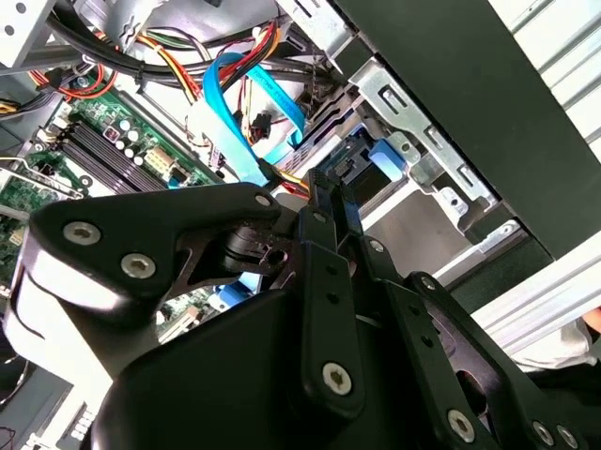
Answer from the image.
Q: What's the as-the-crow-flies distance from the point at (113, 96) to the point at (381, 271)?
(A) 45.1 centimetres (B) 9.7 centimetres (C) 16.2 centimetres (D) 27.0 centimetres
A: D
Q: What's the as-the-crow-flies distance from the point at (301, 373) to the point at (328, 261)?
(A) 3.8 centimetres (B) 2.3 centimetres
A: A
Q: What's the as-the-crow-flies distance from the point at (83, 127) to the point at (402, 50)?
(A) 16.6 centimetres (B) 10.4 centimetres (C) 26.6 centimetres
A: C
